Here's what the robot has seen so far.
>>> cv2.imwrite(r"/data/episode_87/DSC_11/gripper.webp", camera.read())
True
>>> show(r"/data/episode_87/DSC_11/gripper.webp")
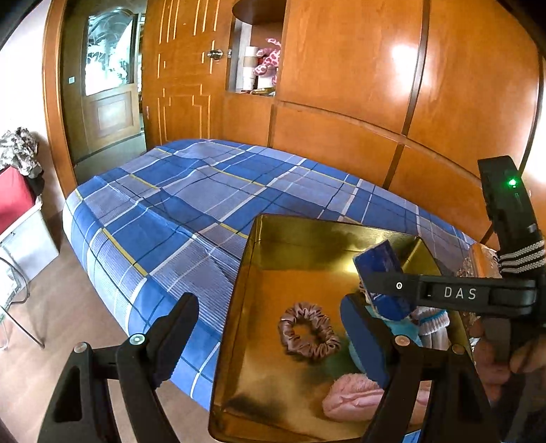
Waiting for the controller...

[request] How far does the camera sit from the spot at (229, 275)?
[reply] The estimated depth of the spot at (229, 275) from the camera is 274 mm.
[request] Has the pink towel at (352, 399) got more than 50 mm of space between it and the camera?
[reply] Yep.
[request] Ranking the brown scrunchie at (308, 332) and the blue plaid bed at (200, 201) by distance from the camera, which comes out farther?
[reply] Seen from the camera, of the brown scrunchie at (308, 332) and the blue plaid bed at (200, 201) the further one is the blue plaid bed.
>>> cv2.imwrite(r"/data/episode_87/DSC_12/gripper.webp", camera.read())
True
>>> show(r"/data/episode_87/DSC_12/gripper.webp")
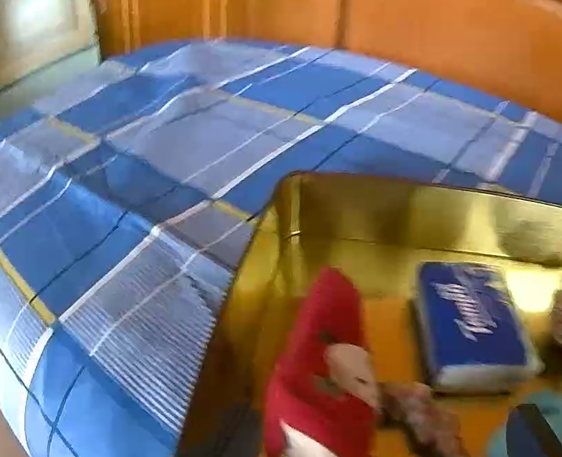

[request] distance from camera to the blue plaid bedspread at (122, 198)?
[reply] From the viewpoint of this photo, the blue plaid bedspread at (122, 198) is 342 mm away.
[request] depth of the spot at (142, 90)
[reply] The distance from the camera to the spot at (142, 90) comes out to 534 mm.
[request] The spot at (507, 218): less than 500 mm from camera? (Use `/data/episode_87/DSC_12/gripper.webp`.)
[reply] Yep.
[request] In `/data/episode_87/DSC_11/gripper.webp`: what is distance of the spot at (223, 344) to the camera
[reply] From the look of it, the spot at (223, 344) is 155 mm from the camera.
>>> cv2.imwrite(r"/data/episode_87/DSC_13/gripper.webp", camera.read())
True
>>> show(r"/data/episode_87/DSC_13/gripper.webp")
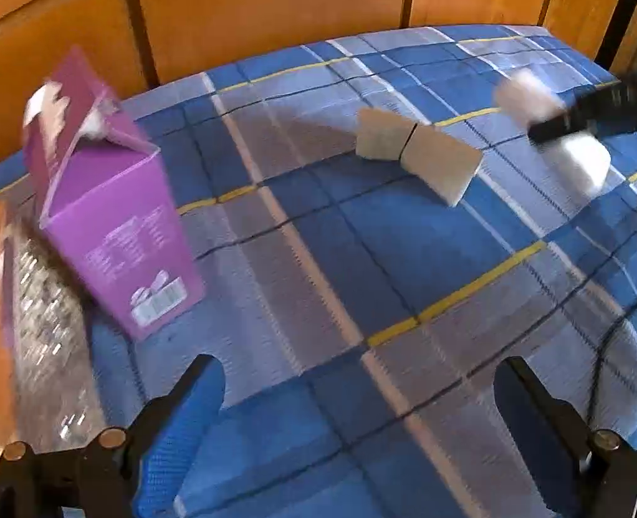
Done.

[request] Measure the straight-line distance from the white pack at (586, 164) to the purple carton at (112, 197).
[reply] The straight-line distance between the white pack at (586, 164) and the purple carton at (112, 197) is 278 mm.
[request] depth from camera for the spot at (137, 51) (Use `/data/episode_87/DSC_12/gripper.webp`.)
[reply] Measured from the camera, the spot at (137, 51) is 685 mm away.
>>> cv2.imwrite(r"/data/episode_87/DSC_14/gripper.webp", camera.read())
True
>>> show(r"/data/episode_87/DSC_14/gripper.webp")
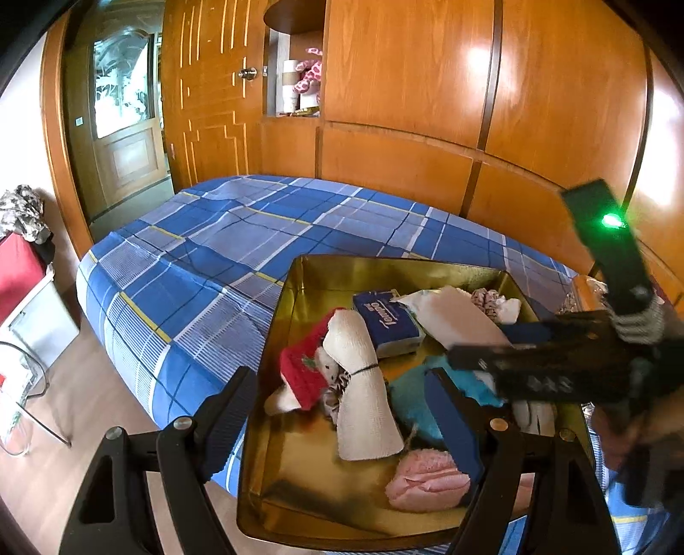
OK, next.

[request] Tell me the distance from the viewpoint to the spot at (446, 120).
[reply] Measured from the camera, the spot at (446, 120) is 427 mm away.
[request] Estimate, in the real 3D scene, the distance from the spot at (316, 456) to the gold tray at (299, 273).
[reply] The Euclidean distance from the spot at (316, 456) to the gold tray at (299, 273) measures 198 mm.
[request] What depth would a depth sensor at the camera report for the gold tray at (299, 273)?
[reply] The gold tray at (299, 273) appears at a camera distance of 304 mm.
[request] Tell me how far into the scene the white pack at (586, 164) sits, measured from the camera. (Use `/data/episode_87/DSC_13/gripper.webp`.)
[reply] The z-distance from the camera to the white pack at (586, 164) is 208 mm.
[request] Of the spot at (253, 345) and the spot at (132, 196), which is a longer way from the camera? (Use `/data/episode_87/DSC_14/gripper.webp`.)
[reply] Comparing the spot at (132, 196) and the spot at (253, 345), the more distant object is the spot at (132, 196).
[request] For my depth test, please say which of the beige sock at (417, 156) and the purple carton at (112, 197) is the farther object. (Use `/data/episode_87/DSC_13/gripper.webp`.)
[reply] Of the two, the beige sock at (417, 156) and the purple carton at (112, 197), the farther is the beige sock.
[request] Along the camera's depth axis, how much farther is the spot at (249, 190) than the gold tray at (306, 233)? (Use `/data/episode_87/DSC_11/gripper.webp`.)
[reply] The additional distance from the camera to the spot at (249, 190), beyond the gold tray at (306, 233), is 137 mm.
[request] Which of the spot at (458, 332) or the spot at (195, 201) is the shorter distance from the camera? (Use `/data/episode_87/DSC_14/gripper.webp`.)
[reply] Between the spot at (195, 201) and the spot at (458, 332), the nearer to the camera turns out to be the spot at (458, 332).
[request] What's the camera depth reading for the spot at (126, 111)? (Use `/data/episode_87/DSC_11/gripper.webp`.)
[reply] The z-distance from the camera to the spot at (126, 111) is 2433 mm.
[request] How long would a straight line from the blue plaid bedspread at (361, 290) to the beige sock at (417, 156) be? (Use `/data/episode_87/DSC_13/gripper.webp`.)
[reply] Taking depth into account, the blue plaid bedspread at (361, 290) and the beige sock at (417, 156) are 123 mm apart.
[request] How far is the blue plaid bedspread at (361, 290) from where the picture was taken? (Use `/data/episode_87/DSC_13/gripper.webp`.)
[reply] From where the picture was taken, the blue plaid bedspread at (361, 290) is about 245 mm away.
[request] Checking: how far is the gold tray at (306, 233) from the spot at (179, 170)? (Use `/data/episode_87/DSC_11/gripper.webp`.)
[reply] Going straight from the gold tray at (306, 233) to the spot at (179, 170) covers 375 mm.
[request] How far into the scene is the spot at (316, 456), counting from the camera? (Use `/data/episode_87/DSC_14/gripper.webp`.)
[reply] Looking through the camera, the spot at (316, 456) is about 185 mm away.
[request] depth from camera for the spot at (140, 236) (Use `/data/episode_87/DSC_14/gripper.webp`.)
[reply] The spot at (140, 236) lies at roughly 424 mm from the camera.
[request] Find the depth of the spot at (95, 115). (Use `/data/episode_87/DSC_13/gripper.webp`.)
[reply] The spot at (95, 115) appears at a camera distance of 136 mm.
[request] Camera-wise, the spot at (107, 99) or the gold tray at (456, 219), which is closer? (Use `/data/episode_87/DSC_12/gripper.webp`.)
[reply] Between the gold tray at (456, 219) and the spot at (107, 99), the nearer to the camera turns out to be the gold tray at (456, 219).
